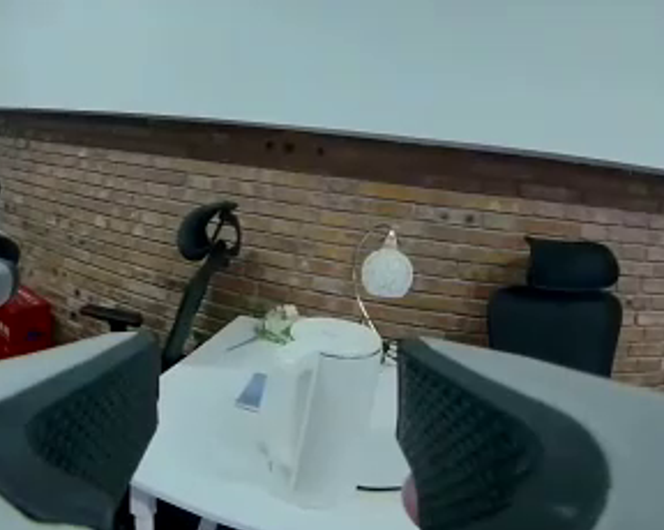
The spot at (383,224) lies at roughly 1171 millimetres from the camera.
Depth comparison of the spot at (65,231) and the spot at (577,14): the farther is the spot at (65,231).
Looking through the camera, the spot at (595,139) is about 942 millimetres away.
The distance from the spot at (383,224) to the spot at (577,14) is 1007 millimetres.
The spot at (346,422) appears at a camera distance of 486 millimetres.
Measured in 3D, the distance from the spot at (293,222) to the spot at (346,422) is 813 millimetres.
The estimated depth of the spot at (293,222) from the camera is 1198 millimetres.
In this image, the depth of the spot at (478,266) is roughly 1163 millimetres.
